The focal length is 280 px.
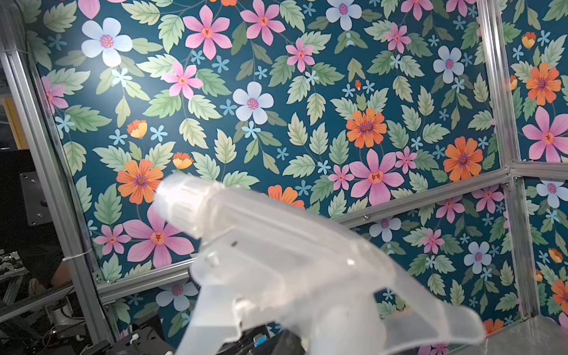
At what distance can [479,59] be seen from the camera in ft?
2.224

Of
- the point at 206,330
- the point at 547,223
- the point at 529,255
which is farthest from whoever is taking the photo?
the point at 529,255

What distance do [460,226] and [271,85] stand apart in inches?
23.63

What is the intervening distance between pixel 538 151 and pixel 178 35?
34.29 inches

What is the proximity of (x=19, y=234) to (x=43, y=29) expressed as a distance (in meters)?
0.405

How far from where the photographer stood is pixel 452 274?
0.705 metres

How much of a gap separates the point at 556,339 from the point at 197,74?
3.377 ft

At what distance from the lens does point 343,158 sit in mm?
678

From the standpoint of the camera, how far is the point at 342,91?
672mm

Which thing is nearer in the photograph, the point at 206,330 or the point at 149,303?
the point at 206,330

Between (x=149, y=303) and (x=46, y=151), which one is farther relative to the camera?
(x=149, y=303)

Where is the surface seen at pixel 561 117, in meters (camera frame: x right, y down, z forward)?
(0.608, -0.125, 0.522)

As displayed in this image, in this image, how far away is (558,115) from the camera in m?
0.529

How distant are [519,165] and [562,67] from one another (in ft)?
0.765

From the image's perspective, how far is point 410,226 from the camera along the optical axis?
0.696 metres

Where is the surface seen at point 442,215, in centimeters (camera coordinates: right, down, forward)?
(42.9, 9.4, 69.6)

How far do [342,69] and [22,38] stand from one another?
628 mm

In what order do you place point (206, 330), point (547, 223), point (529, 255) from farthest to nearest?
1. point (529, 255)
2. point (547, 223)
3. point (206, 330)

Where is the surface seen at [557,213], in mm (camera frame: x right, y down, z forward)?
(659, 80, 575)

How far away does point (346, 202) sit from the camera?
68.3 cm

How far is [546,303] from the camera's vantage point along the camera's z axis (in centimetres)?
65.0

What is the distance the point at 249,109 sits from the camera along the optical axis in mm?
668

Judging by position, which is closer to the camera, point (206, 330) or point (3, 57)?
point (206, 330)
